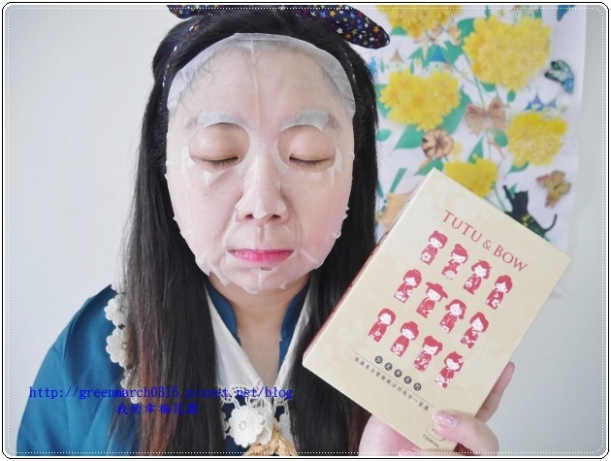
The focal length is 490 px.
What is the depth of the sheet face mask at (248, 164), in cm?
36.0
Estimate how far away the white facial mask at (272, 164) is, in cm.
36.0
